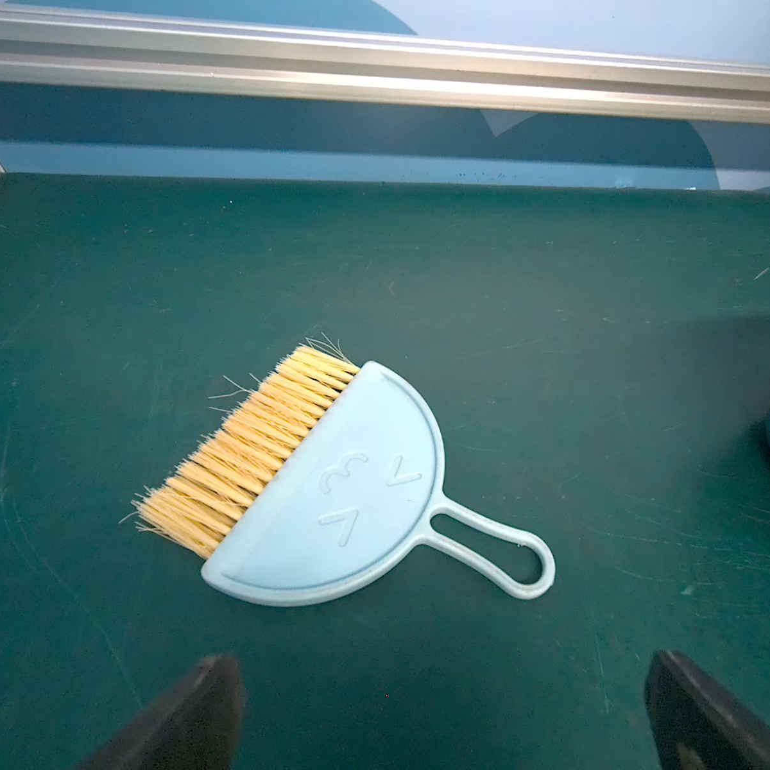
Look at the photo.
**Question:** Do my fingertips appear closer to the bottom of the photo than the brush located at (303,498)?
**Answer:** Yes

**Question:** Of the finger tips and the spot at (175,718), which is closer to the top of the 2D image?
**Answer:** The finger tips

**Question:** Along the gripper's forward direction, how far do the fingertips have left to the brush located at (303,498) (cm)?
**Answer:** 8 centimetres

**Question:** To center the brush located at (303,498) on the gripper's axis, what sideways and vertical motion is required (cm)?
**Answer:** Left by 6 centimetres, then down by 2 centimetres

